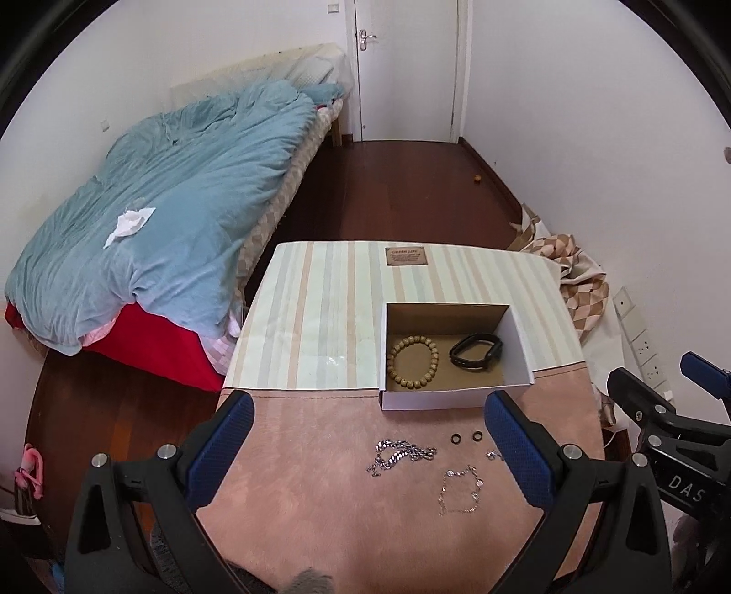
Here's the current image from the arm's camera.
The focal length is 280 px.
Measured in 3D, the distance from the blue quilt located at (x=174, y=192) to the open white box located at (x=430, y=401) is 58.5 cm.
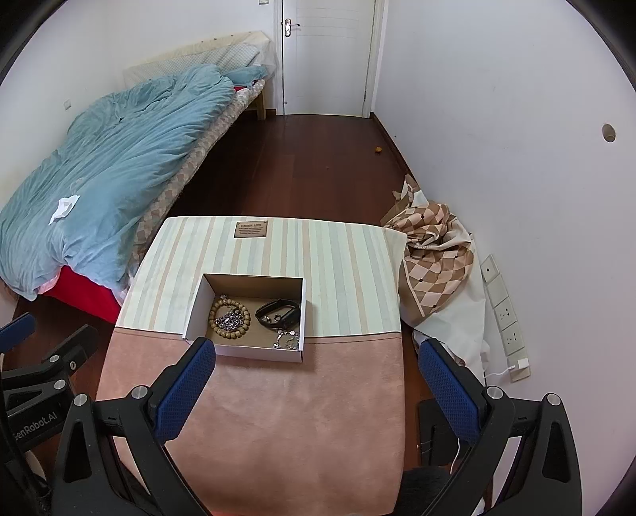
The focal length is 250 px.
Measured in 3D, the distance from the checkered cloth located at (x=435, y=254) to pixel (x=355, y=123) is 180.7 cm.
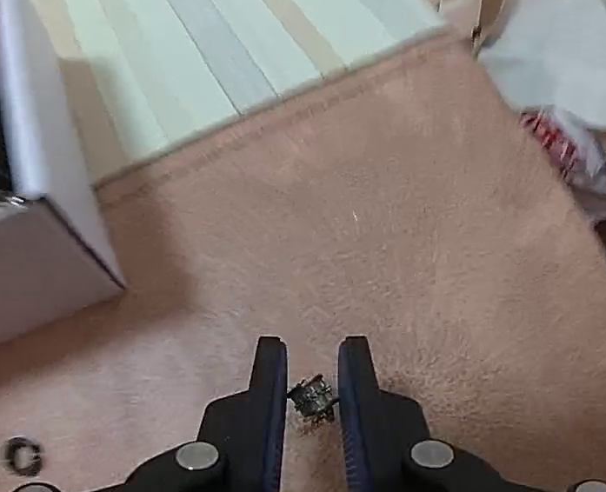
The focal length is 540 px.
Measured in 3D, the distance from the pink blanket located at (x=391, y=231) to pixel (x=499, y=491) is 12.4 cm.
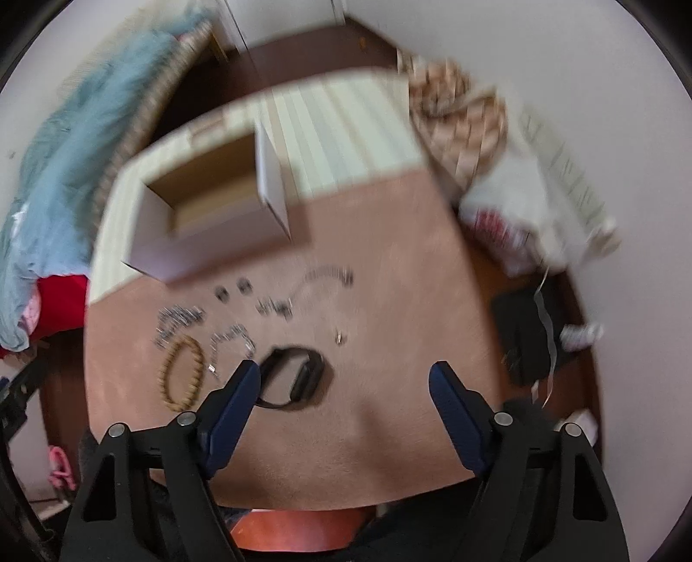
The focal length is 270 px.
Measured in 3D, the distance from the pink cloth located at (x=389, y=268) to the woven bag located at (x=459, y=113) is 64.9 cm.
